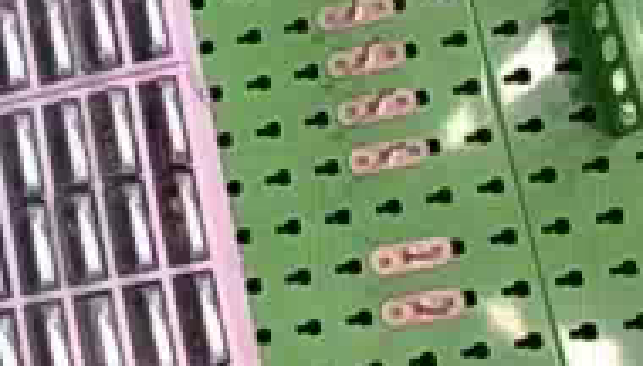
<question>How long would a straight line from point (350, 205) to point (539, 255) be?
(a) 120mm
(b) 184mm</question>
<answer>b</answer>
<question>Which one is deeper in the image, point (103, 11) or point (397, 130)?
(a) point (103, 11)
(b) point (397, 130)</question>
<answer>b</answer>
<question>What depth does the camera see point (184, 310) at?
(a) 576mm
(b) 310mm</question>
<answer>a</answer>
<question>What distance is point (164, 310) from the camera at?
(a) 148mm
(b) 575mm
(c) 291mm</question>
<answer>b</answer>
<question>How far off is point (164, 310) from point (397, 130)?
(a) 1001mm
(b) 553mm
(c) 305mm</question>
<answer>c</answer>
